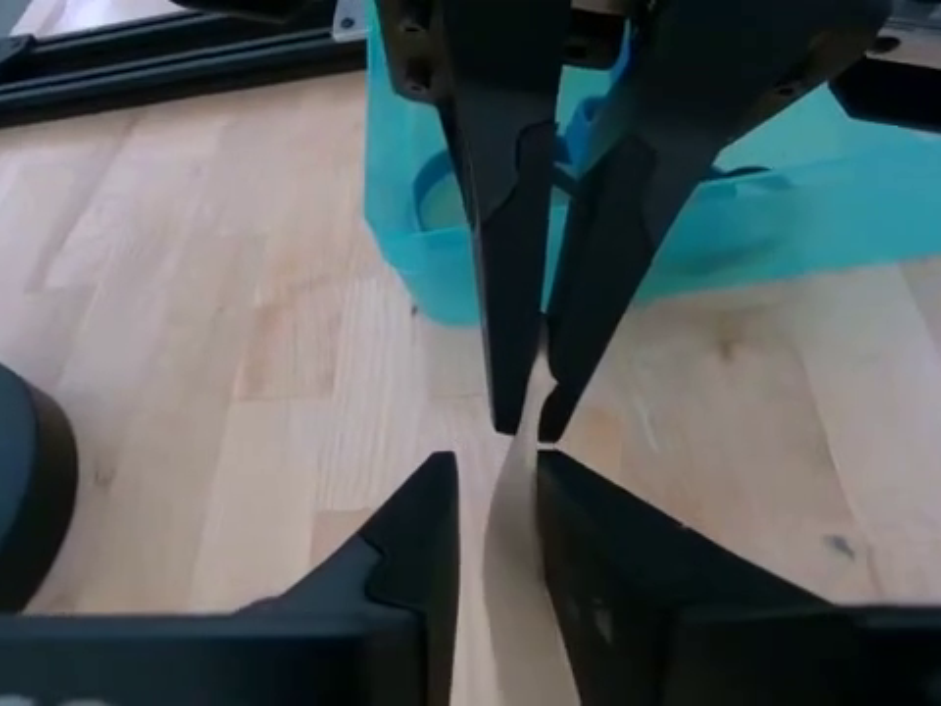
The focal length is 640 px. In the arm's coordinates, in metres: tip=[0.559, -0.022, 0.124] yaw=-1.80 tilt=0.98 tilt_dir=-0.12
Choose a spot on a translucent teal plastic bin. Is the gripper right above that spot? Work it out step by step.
Translucent teal plastic bin: at (873, 195)
Where the gripper would land: (527, 632)
Offset right in the picture ≈ 0.132 m
Offset up in the picture ≈ 0.123 m
Picture right, in the arm's axes = (cos(yaw), sin(yaw)) = (cos(-1.80), sin(-1.80)) = (-0.227, -0.974)
Picture up, in the arm's axes = (-sin(yaw), cos(yaw)) = (0.974, -0.227)
Move = offset right × picture right + offset up × picture up = 0.132 × (-0.227, -0.974) + 0.123 × (0.974, -0.227) = (0.090, -0.156) m
Target = tip + move = (0.559, -0.022) + (0.090, -0.156) = (0.649, -0.178) m
Distance to move = √(0.090² + (-0.156)²) = 0.180 m
Lined up (within 0.02 m)? 0.180 ≥ 0.02, so no
